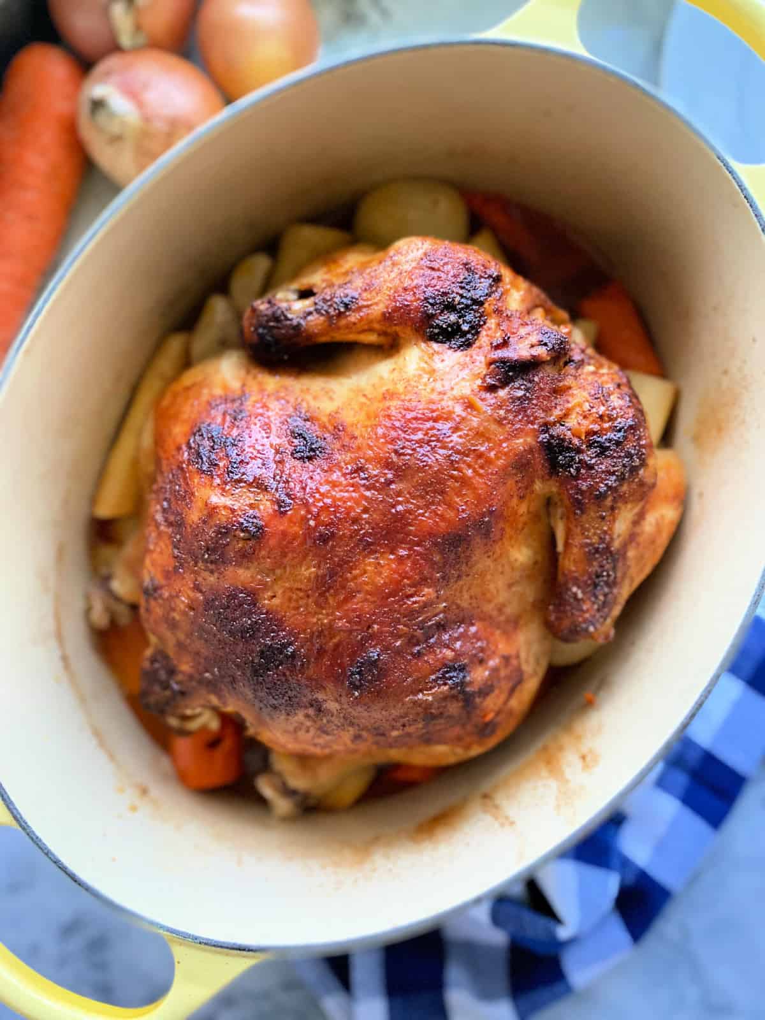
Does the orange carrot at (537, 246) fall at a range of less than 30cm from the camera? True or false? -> false
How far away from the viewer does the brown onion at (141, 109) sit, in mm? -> 635
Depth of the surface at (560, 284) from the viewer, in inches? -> 26
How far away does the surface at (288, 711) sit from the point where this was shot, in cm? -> 57
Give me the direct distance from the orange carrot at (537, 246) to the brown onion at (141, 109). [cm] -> 19
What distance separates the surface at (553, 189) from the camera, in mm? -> 640
